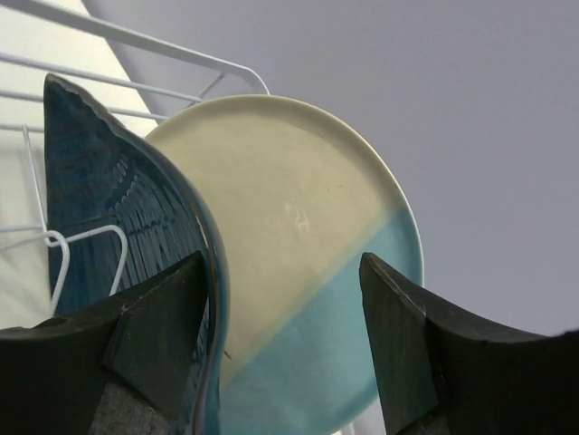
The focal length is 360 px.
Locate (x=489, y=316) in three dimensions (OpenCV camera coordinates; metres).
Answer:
(0.146, 0.076, 0.266)

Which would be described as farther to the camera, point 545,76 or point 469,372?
point 545,76

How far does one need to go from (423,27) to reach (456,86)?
0.037 metres

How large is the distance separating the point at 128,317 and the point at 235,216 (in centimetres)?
13.0

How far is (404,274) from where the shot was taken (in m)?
0.198

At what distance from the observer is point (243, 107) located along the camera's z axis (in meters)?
0.210

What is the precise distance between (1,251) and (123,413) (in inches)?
7.33

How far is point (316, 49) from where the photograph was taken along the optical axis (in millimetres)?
223

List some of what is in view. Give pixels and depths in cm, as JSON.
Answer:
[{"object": "dark blue plate", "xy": [118, 200], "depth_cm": 15.8}]

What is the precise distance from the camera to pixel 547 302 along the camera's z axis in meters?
0.238

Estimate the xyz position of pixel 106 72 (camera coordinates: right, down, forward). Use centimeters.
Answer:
(-15.4, -11.6, 28.4)

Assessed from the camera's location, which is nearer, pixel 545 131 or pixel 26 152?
pixel 545 131

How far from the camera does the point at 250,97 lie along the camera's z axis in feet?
0.686

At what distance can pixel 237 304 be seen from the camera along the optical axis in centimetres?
21.1

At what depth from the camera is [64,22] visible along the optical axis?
259 millimetres

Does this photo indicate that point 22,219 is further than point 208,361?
Yes

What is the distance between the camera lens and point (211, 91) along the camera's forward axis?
0.904 feet

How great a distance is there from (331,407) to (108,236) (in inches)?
6.07
